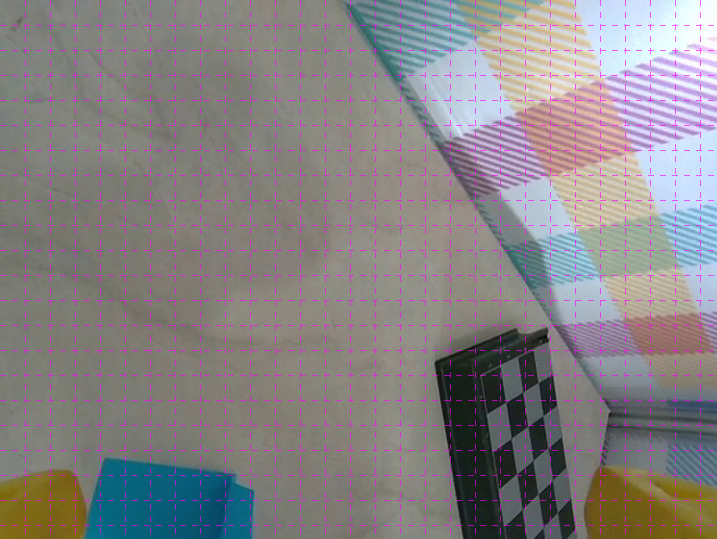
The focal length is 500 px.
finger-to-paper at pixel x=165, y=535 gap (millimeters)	270
